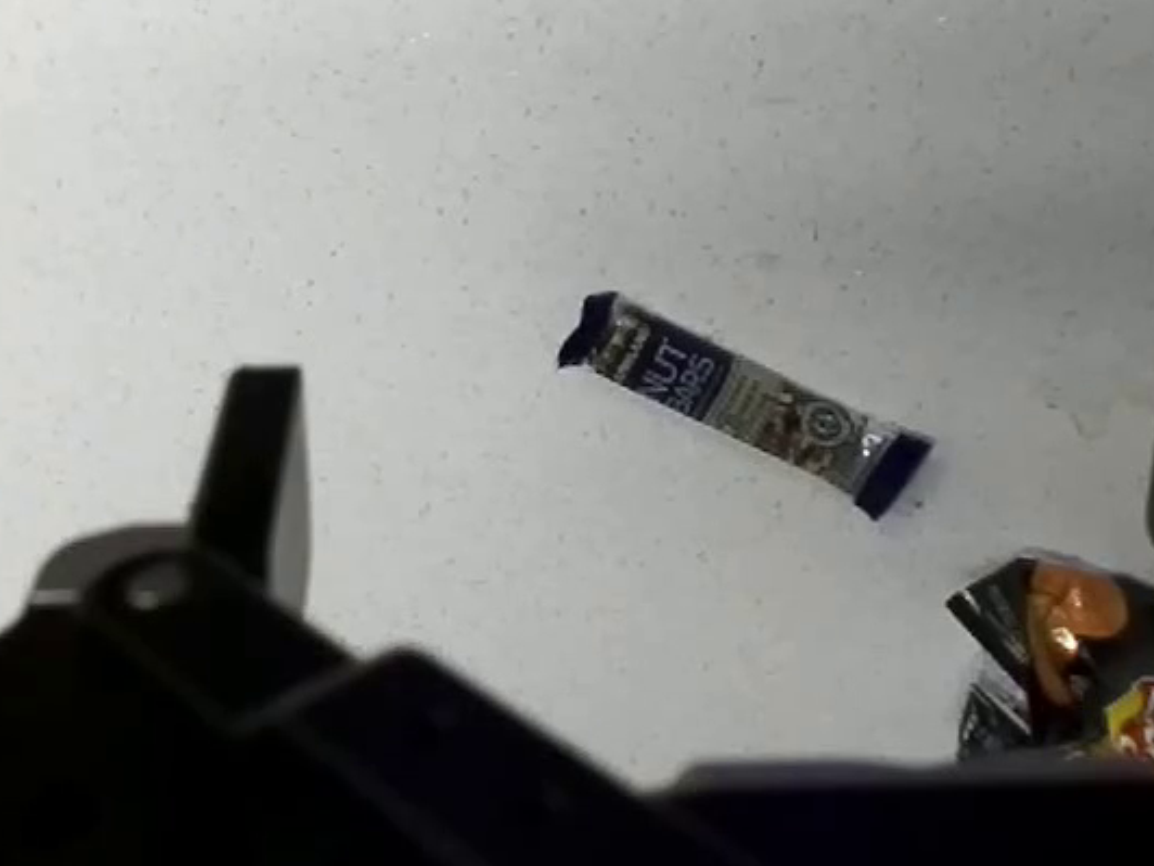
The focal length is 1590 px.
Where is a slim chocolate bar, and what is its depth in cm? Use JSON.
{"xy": [747, 406], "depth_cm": 72.0}
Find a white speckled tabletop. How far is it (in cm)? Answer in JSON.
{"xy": [72, 126], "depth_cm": 75.5}
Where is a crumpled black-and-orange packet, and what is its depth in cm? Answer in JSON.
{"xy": [1126, 663], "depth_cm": 72.3}
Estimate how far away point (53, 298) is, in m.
0.795
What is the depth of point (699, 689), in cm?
78.5
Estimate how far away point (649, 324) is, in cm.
71.6
